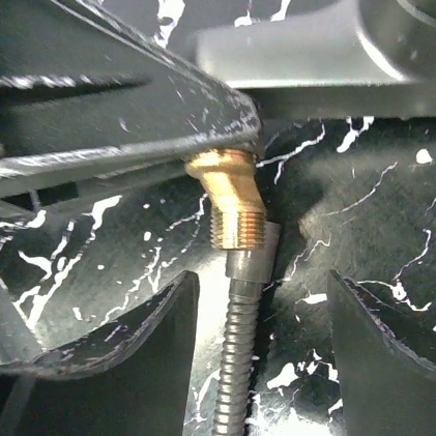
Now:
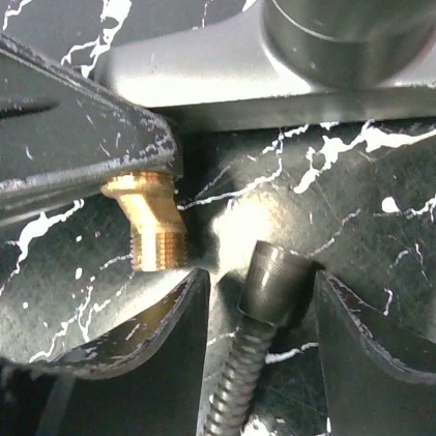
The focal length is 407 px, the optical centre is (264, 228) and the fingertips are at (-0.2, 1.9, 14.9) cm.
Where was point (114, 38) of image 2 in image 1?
[171, 34]
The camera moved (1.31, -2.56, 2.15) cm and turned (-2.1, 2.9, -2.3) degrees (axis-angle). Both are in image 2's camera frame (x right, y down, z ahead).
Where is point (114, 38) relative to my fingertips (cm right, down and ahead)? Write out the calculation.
Match in image 1: (171, 34)
Lens distortion: small
With the camera's turn undone = (171, 34) rotated by (2.1, -2.9, 2.3) degrees = (156, 9)
Parallax in x = 156 − 114 = 42 px
Pixels from centre = 156 − 264 = -108 px
Depth = (focal length × move right − pixels from centre × move ahead) / parallax = (407 × 1.31 − (-108) × 2.15) / 42 = (533.17 − (-232.2)) / 42 = 765.37 / 42 = 18.2 cm
Right of the camera = (x − centre x) × depth / focal length = (114 − 264) × 18.2 / 407 = -6.7 cm
Down from the camera = (y − centre y) × depth / focal length = (38 − 228) × 18.2 / 407 = -8.5 cm
Offset = (right, down, depth) − fingertips = (-6.7, -8.5, 18.2) − (-0.2, 1.9, 14.9) = (-6.5, -10.4, 3.3) cm
Would the fingertips close on that exact spot? no
